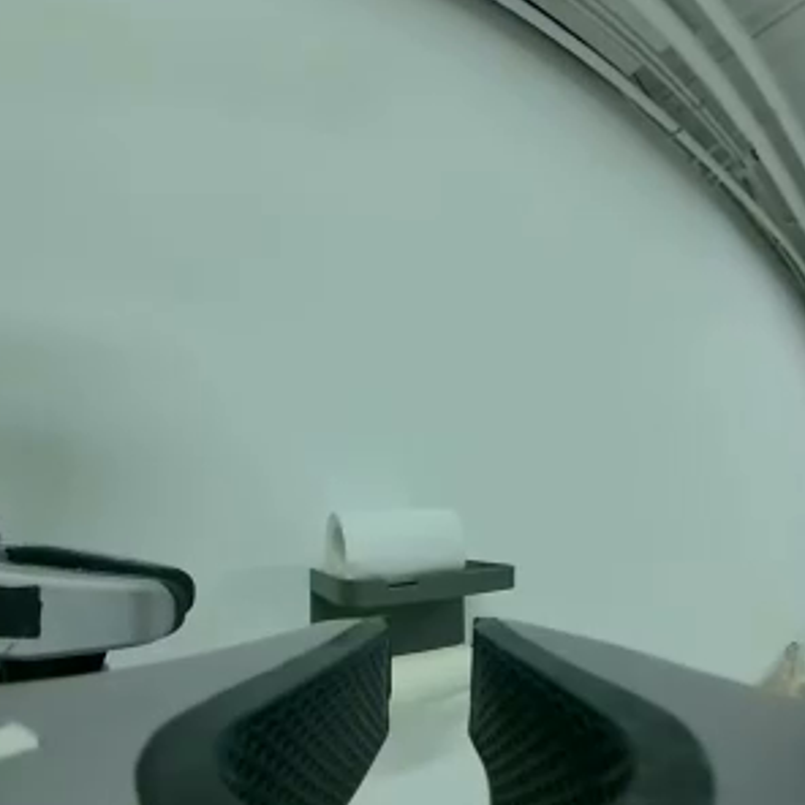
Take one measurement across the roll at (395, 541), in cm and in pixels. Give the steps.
True size ≈ 5.6 cm
Endpoints: (395, 509), (395, 580)
Size in pixels = 580 − 509 = 71 px
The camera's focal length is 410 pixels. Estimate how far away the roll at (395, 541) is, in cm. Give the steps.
Depth = focal length × true size ÷ size in pixels = 410 × 5.6 ÷ 71 = 32.3 cm
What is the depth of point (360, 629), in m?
0.10
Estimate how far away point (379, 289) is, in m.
0.42
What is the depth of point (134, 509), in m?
0.27
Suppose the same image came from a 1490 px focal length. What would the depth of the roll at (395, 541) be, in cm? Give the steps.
Depth = focal length × true size ÷ size in pixels = 1490 × 5.6 ÷ 71 = 117.5 cm
